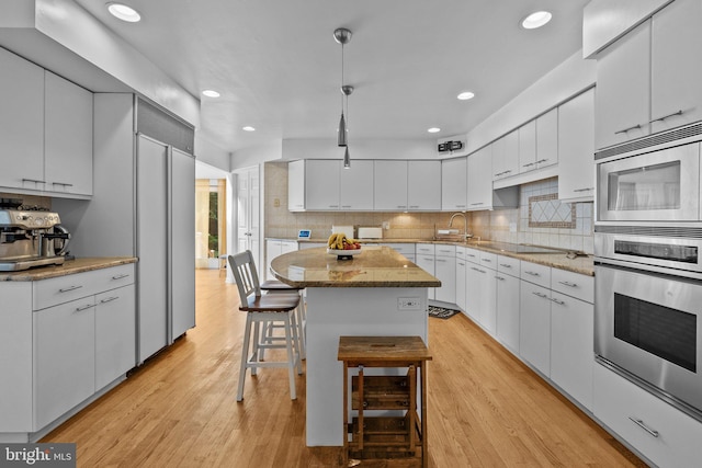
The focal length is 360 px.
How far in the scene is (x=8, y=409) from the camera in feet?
6.22

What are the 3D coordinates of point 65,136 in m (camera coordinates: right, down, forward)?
(-2.01, -0.69, 2.53)

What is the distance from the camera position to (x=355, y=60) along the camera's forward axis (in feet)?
9.53

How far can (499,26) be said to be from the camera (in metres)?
2.38

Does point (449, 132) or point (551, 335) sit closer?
point (551, 335)

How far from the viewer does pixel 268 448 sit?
190 cm

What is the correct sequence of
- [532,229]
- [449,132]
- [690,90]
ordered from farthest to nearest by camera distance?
[449,132] → [532,229] → [690,90]

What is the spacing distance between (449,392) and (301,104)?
320 centimetres

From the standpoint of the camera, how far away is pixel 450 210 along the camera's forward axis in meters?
5.47

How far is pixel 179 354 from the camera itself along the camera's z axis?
3.24 metres

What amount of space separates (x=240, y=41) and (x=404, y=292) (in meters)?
2.14

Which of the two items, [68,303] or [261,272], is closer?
[68,303]

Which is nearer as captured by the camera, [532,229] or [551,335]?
[551,335]

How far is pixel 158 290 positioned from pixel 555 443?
10.2 ft

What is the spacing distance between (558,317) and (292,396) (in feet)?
6.20

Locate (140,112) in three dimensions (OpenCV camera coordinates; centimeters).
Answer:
(-171, -99, 292)

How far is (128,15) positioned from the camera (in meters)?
2.27

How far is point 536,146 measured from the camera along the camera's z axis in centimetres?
330

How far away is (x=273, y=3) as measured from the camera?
84.9 inches

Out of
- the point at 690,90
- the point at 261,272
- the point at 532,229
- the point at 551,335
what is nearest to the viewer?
the point at 690,90

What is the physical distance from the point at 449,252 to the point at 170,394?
3.65 m

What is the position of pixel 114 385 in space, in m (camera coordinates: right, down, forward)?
(-1.72, 1.10, 2.61)

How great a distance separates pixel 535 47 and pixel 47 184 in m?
3.54
